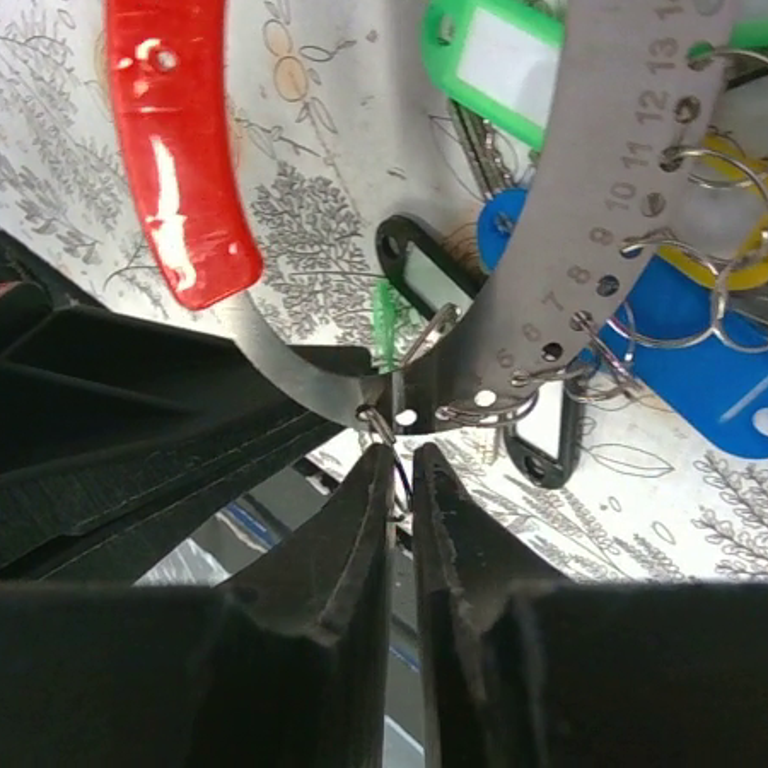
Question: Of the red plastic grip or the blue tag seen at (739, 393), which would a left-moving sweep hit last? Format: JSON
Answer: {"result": "the red plastic grip"}

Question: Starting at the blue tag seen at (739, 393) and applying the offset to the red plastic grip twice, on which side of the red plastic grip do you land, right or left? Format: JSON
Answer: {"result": "left"}

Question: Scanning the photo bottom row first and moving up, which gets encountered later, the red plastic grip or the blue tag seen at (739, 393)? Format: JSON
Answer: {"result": "the red plastic grip"}

